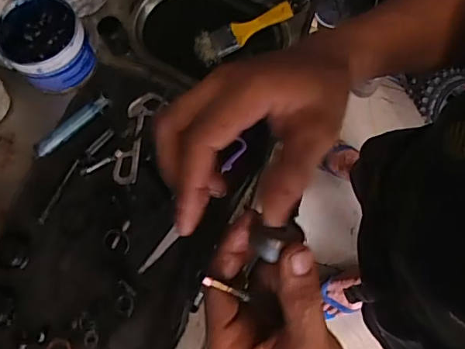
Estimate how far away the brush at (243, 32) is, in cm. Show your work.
Edge pixels: (194, 52), (294, 14)
Physical size across the line of sight ≈ 14.6 cm
Apparent size = √((294 - 194)² + (52 - 14)²) = 107 px
Focal length ≈ 470 px
Depth = focal length × physical size / apparent size = 470 × 14.6 / 107 = 64.1 cm
